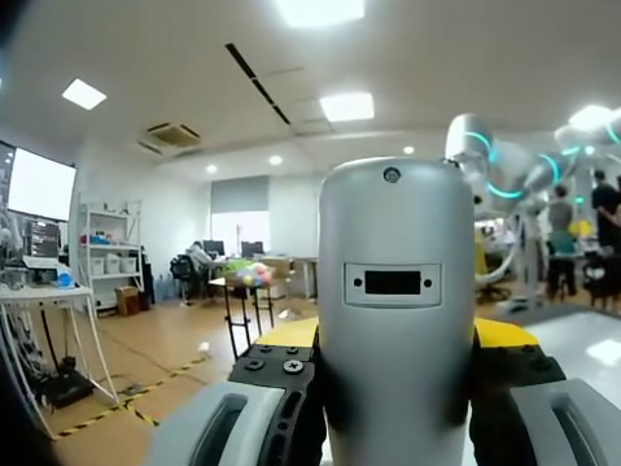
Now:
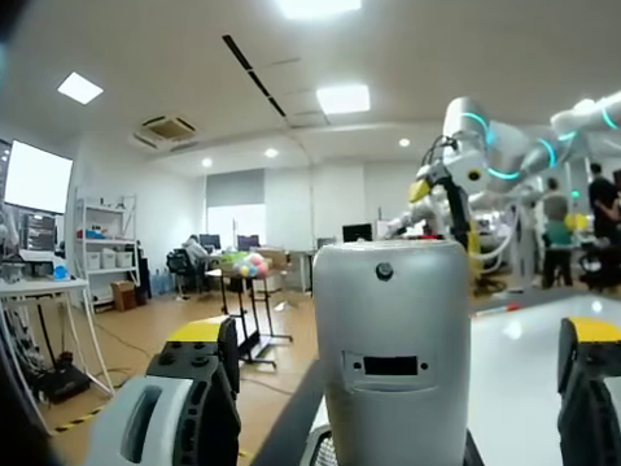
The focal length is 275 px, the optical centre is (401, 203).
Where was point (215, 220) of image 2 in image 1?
[220, 226]
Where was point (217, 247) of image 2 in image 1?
[220, 253]
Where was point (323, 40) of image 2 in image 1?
[326, 49]
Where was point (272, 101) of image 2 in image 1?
[277, 109]
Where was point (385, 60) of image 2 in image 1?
[389, 68]
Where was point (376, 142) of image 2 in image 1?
[381, 149]
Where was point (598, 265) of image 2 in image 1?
[602, 272]
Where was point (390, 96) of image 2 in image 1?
[395, 104]
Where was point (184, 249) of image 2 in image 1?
[188, 255]
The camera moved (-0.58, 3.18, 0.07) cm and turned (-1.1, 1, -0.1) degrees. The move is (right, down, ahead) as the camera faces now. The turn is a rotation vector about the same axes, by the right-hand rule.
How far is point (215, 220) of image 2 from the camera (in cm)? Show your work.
Same point in image 1: (220, 226)
Lens distortion: too large to triangulate
Estimated depth ≈ 448.9 cm
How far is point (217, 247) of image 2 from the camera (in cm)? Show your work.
Same point in image 1: (220, 253)
Lens distortion: too large to triangulate
Estimated depth ≈ 440.1 cm
